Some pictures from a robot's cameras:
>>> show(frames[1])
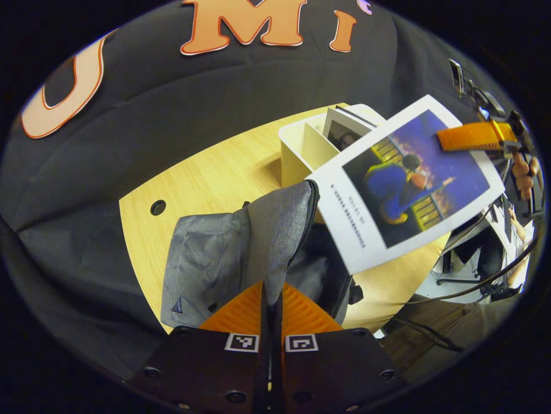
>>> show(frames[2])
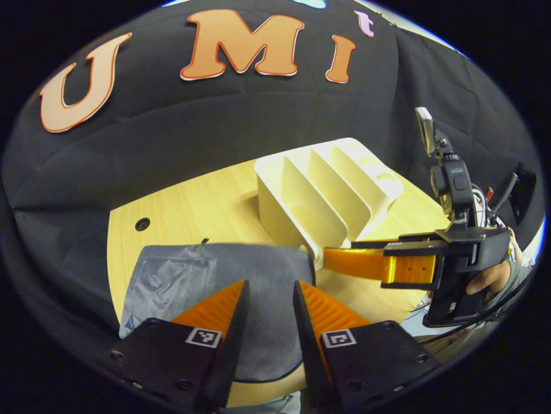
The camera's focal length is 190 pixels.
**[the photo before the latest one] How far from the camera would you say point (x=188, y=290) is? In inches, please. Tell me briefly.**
It's about 12.2 inches away.

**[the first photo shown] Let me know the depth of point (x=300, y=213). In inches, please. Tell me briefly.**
Close to 5.1 inches.

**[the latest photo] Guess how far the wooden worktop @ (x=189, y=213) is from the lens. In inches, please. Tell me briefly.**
Looks like 19.9 inches.

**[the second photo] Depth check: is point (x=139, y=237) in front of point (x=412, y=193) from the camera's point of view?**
Yes

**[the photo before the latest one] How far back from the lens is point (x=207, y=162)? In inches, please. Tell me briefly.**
21.9 inches from the camera.

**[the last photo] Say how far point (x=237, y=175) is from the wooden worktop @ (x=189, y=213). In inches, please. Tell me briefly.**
9.4 inches or so.

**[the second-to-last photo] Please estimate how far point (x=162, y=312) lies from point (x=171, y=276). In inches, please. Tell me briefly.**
Straight line: 4.1 inches.

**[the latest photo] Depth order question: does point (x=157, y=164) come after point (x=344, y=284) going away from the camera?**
Yes

